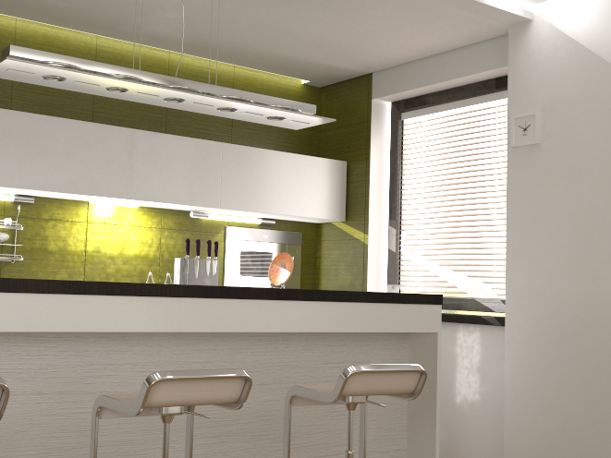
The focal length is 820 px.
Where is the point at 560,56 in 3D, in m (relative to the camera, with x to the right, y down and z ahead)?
(1.35, -0.92, 4.46)

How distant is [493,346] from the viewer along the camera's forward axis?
4.81m

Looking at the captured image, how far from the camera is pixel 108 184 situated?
15.6 ft

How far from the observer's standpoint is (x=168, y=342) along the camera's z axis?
354cm

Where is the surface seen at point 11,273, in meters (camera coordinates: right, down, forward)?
(-1.73, 0.26, 4.72)

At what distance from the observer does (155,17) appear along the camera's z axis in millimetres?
4661

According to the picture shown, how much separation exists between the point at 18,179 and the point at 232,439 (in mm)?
1891

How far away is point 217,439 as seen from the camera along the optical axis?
3.68 meters

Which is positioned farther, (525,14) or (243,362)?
(525,14)

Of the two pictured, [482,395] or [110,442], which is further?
[482,395]

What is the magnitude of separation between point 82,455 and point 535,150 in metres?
2.83

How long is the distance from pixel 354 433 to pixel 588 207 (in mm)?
1650

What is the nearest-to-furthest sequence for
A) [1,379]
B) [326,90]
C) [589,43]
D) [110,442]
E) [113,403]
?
1. [1,379]
2. [113,403]
3. [110,442]
4. [589,43]
5. [326,90]

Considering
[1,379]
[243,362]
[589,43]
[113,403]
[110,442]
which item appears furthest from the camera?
[589,43]

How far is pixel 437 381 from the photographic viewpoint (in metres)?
4.26

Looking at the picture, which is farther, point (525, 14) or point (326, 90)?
point (326, 90)

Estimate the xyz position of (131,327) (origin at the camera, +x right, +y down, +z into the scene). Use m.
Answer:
(-0.69, 0.39, 3.21)

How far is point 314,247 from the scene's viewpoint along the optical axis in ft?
20.1

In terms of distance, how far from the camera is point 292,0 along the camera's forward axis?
4.36 m

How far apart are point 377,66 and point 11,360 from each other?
3.41 meters

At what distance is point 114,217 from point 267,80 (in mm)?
1584

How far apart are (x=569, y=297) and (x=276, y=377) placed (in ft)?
5.21

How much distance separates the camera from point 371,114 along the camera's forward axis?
5778 millimetres
